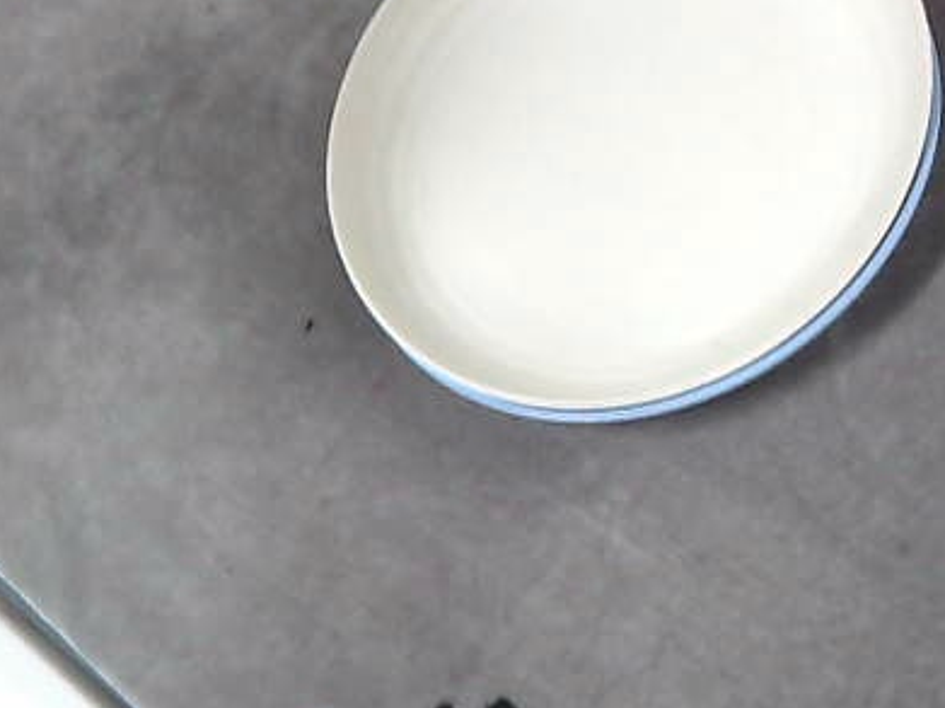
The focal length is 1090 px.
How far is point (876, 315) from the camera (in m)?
0.34
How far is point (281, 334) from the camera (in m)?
0.43
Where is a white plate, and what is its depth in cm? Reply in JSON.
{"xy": [632, 146], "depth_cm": 38.7}
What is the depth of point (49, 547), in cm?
43.6
